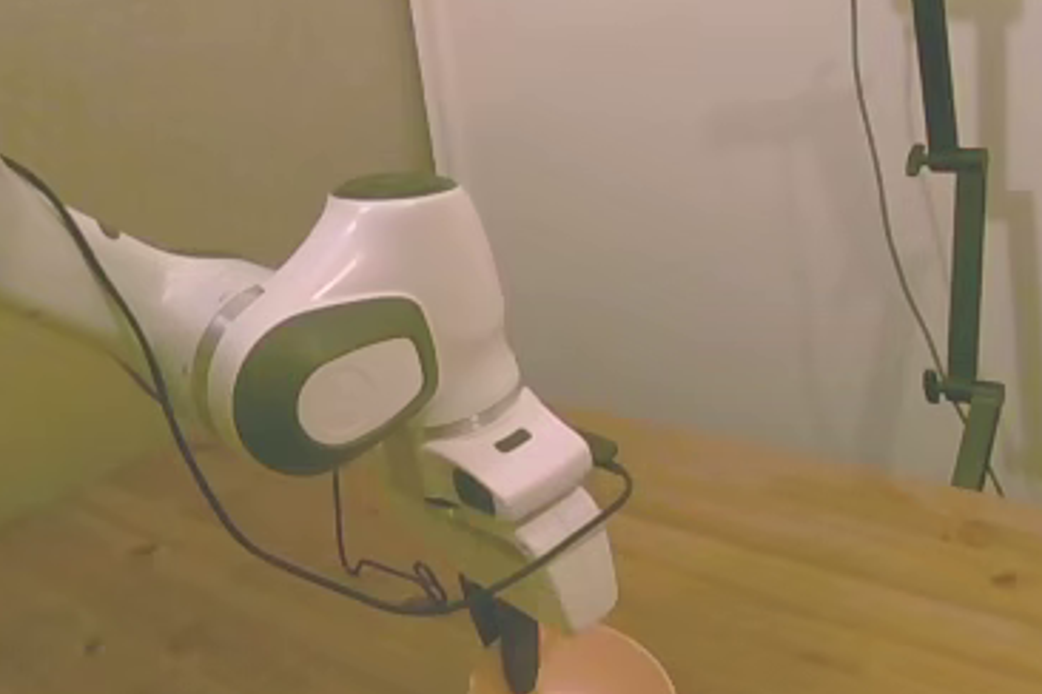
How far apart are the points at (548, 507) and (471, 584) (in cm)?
13.2
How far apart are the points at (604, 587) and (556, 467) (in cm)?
7.5
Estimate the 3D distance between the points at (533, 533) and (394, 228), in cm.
17.6
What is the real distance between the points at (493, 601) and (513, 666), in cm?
4.9
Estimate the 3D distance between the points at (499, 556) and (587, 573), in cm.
6.0
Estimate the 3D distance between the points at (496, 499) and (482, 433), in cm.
4.3
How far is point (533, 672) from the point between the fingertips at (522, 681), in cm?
1.4
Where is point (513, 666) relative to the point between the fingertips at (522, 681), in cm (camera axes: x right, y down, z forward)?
-0.5, -1.8, -2.4
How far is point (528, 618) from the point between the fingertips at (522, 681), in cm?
5.8
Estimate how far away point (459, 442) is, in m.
0.61
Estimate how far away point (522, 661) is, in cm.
70.0
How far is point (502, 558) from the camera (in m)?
0.64
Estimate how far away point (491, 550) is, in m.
0.64
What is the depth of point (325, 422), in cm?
54.2
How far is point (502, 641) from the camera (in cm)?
69.5
